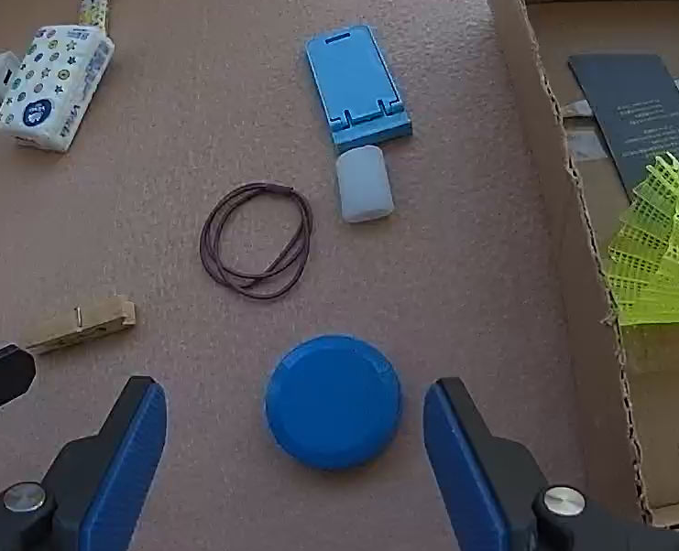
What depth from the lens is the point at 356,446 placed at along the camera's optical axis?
7.54 inches

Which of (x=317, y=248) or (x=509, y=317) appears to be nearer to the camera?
(x=509, y=317)

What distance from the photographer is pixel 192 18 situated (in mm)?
317

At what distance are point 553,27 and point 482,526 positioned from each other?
25.3 centimetres

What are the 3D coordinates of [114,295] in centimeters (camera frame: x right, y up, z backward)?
(-10.5, -1.0, -25.1)

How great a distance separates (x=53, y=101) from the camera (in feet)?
0.907

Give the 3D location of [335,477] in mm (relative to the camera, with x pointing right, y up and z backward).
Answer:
(0, -75, -202)

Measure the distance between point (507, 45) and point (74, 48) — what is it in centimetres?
23.5

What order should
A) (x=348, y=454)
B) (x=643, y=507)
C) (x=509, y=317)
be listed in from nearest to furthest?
(x=643, y=507), (x=348, y=454), (x=509, y=317)

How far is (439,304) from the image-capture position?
0.721ft

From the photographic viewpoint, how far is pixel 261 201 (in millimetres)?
254

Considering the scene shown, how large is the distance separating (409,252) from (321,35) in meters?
0.138

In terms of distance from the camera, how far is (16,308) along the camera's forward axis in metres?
0.260

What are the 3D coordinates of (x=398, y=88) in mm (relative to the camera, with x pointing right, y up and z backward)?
(29, 90, -263)

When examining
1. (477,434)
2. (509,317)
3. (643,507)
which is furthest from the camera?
(509,317)

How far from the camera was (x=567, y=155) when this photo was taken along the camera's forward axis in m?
0.161

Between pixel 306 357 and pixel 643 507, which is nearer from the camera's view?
pixel 643 507

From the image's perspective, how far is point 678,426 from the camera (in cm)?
17.7

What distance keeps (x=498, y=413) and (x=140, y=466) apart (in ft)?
0.464

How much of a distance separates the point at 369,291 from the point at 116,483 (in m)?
0.155

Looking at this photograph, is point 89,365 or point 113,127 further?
point 113,127

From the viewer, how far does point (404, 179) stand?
24.4cm

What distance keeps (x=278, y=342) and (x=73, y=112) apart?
0.608 ft
